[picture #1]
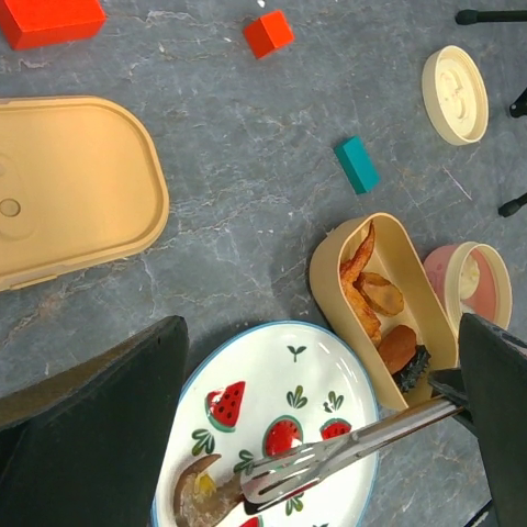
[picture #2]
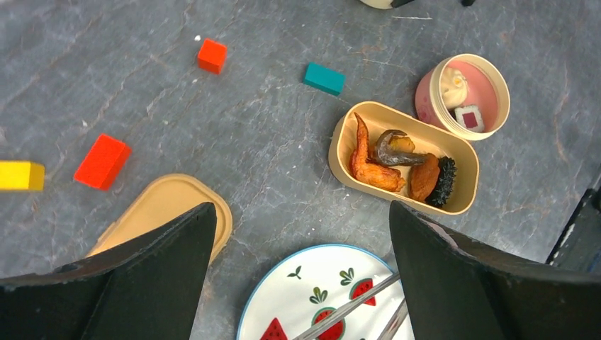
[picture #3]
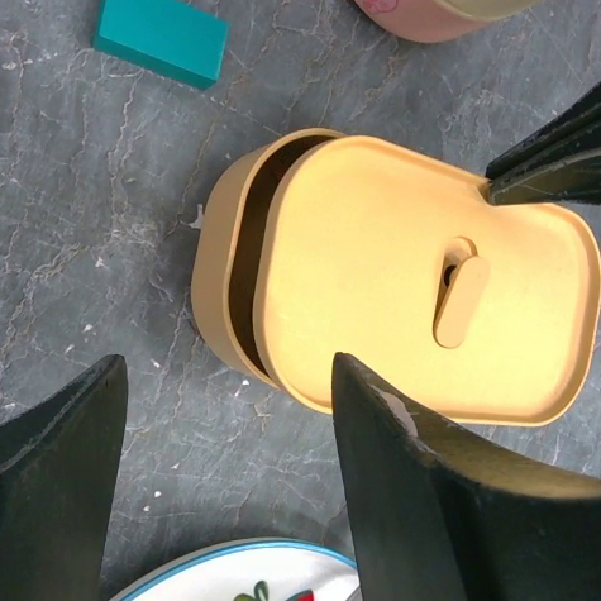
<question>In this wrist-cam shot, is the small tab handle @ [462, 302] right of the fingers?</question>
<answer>yep</answer>
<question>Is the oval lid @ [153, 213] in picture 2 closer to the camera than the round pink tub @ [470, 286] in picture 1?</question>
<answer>yep</answer>
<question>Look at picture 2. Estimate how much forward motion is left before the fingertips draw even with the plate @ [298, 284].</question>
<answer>roughly 0.038 metres</answer>
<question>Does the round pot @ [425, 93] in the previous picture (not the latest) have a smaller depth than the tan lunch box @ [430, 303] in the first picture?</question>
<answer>yep</answer>
